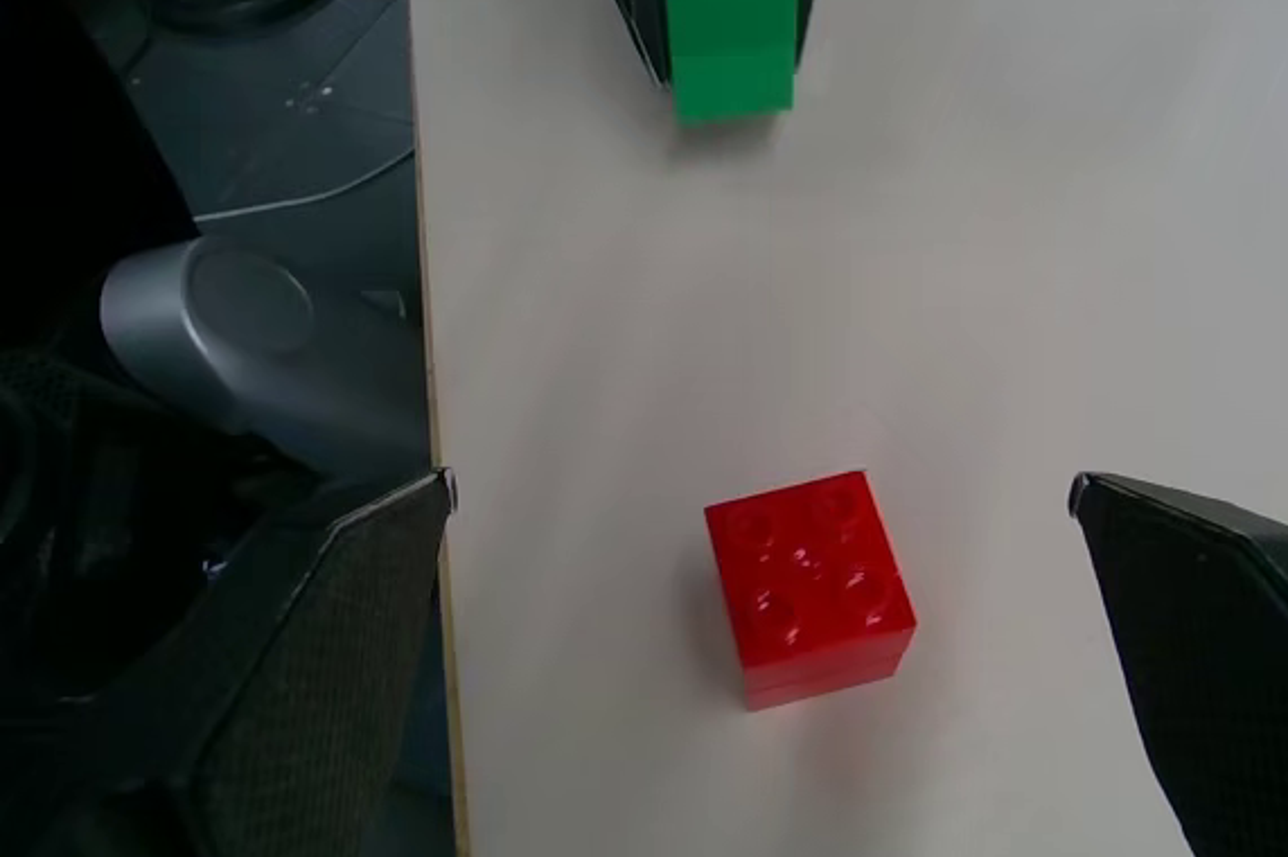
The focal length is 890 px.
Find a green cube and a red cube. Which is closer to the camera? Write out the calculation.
Green cube: pixel (731, 10), depth ≈ 21.6 cm
Red cube: pixel (808, 587), depth ≈ 15.1 cm
Comparison: 15.1 < 21.6
Answer: red cube
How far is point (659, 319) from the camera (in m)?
0.23
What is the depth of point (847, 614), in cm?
14.8
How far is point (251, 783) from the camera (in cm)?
5.7
